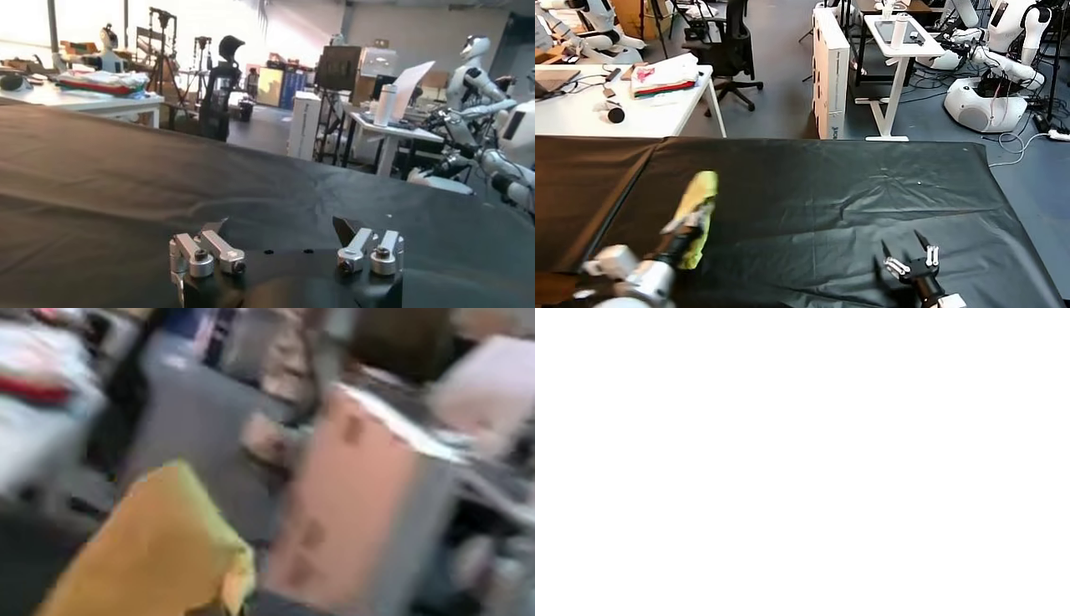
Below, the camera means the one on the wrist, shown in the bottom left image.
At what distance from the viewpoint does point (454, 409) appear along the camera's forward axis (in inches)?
114.05

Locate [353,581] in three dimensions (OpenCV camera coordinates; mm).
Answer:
(189, 271, 1433)

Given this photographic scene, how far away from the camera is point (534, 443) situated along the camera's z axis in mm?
3224

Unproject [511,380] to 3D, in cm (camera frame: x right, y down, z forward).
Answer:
(100.1, -33.6, 267.6)

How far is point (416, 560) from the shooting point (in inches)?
53.27

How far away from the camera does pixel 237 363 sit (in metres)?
6.63

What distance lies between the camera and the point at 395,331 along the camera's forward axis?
2.28 meters

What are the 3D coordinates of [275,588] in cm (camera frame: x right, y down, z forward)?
(1.8, 39.9, 196.5)

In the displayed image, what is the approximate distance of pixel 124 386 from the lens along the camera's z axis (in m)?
1.90

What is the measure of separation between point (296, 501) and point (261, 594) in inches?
52.22

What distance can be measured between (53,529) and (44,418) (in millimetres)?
361

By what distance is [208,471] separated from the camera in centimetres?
356.4

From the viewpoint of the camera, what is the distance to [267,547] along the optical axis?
2901mm

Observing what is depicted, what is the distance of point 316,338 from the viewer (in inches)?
134.53
